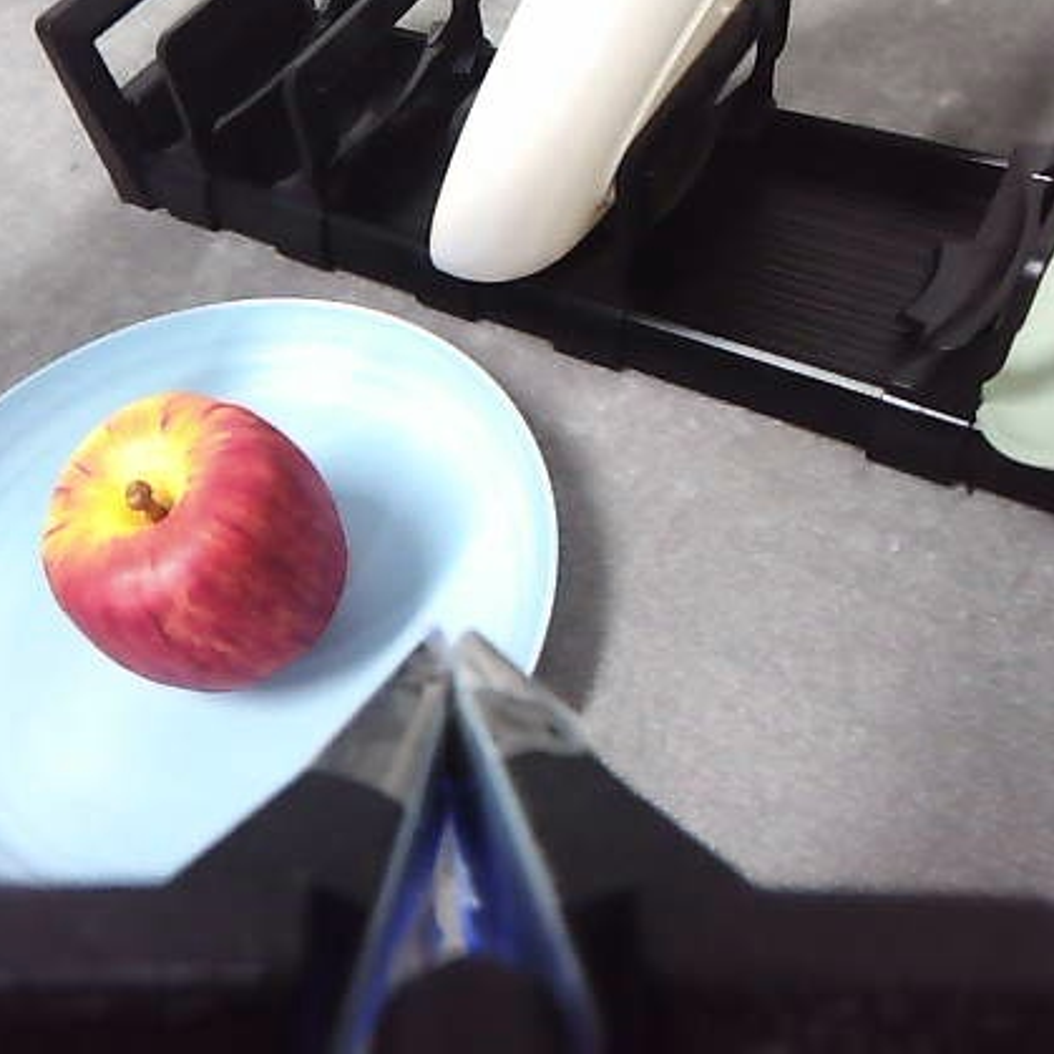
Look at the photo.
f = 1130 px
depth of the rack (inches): 13.9
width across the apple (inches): 2.9
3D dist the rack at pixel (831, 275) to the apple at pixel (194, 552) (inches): 8.5
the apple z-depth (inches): 10.0
